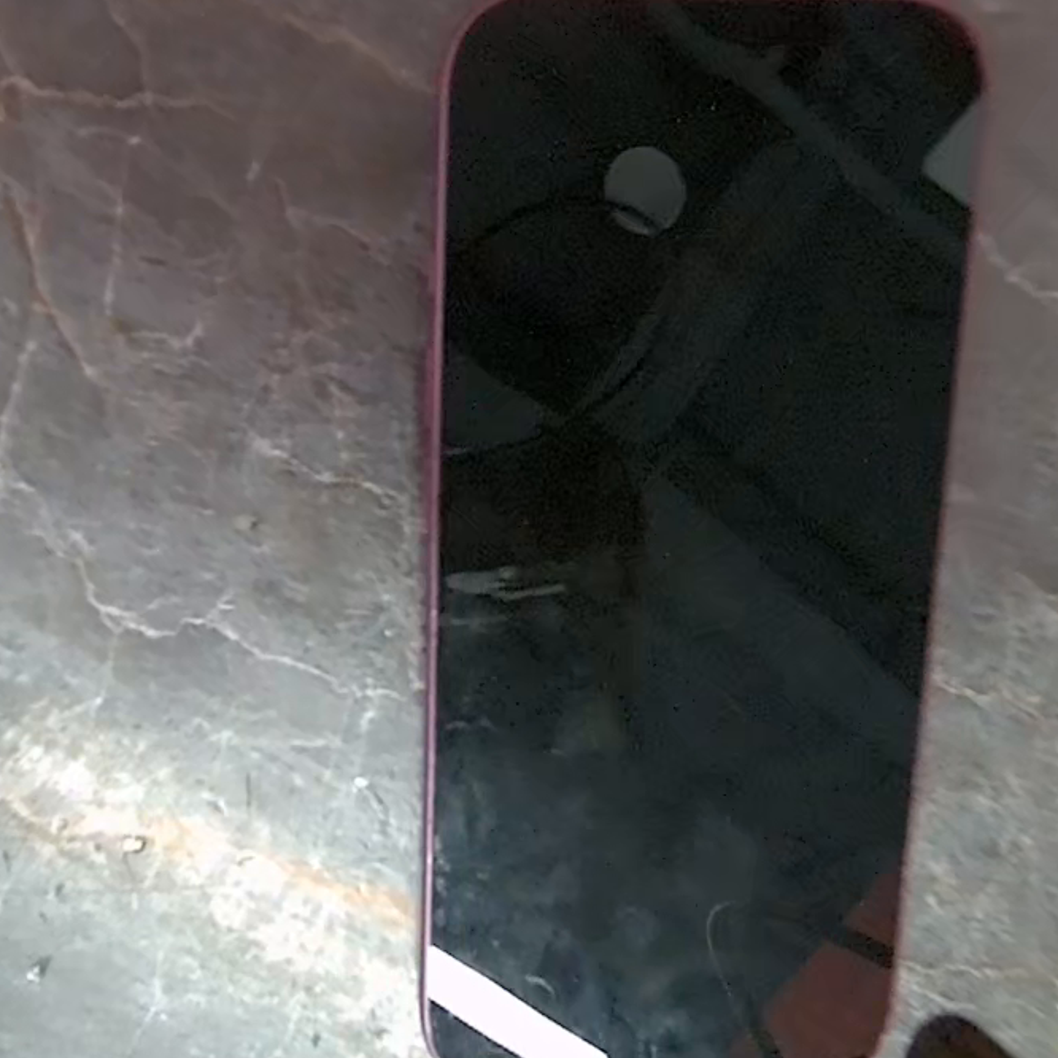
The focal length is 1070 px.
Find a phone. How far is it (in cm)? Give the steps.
Location: (701, 151)
Edge pixels: (431, 527), (935, 550)
Size in the image = sqrt((935 - 431)^2 + (550 - 527)^2) = 505 px
Actual size: about 7.0 cm
Distance = focal length * actual size / size in the image = 1070 * 7.0 / 505 = 14.8 cm
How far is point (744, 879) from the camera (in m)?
0.154
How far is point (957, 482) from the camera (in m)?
0.154
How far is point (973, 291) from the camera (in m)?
0.150
